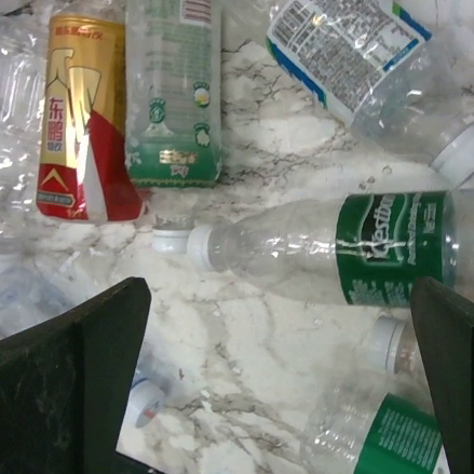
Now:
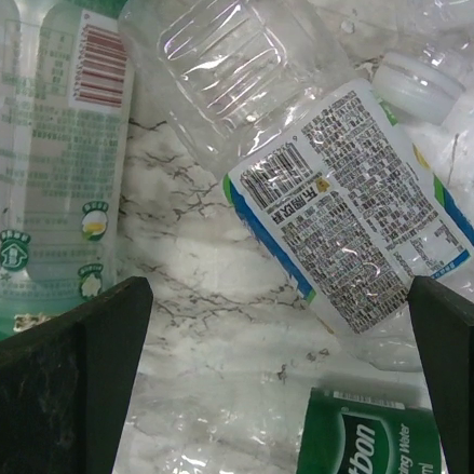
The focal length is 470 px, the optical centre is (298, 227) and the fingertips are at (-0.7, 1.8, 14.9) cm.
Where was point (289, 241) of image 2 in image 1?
[303, 62]
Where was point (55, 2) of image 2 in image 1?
out of view
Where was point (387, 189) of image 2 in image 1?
[355, 10]
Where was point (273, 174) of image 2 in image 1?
[288, 21]
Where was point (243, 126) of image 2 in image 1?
[269, 0]
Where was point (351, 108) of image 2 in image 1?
out of view
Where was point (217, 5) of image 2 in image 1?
out of view
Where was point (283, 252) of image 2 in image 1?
[301, 71]
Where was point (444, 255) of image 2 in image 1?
[399, 43]
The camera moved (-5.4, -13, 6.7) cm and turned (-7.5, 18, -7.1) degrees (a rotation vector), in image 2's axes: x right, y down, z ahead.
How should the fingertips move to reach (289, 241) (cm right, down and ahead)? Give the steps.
Match in image 1: (303, 62)
Lens distortion: small
Corrected for the turn = (303, 62) rotated by (7.5, -18, 7.1) degrees = (174, -28)
Parallax in y = -28 − 241 = -269 px
Pixels from centre = -28 − 227 = -255 px
Depth = (focal length × move down − pixels from centre × move ahead) ÷ parallax = (470 × (-13) − (-255) × 6.7) ÷ (-269) = (-6110 − (-1708.5)) ÷ (-269) = -4401.5 ÷ (-269) = 16.4 cm
Right of the camera = (x − centre x) × depth ÷ focal length = (289 − 298) × 16.4 ÷ 470 = -0.3 cm
Down from the camera = (y − centre y) × depth ÷ focal length = (241 − 227) × 16.4 ÷ 470 = 0.5 cm
Offset = (right, down, depth) − fingertips = (-0.3, 0.5, 16.4) − (-0.7, 1.8, 14.9) = (0.4, -1.3, 1.5) cm
Between the fingers? no
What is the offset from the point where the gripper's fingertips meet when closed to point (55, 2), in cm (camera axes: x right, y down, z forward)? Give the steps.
Match in image 1: out of view, so can't triangulate
Depth ≈ 15.6 cm
Right of the camera ≈ -8.2 cm
Down from the camera ≈ -7.6 cm
Offset = (right, down, depth) − fingertips = (-8.2, -7.6, 15.6) − (-0.7, 1.8, 14.9) = (-7.5, -9.4, 0.7) cm
Between the fingers? no
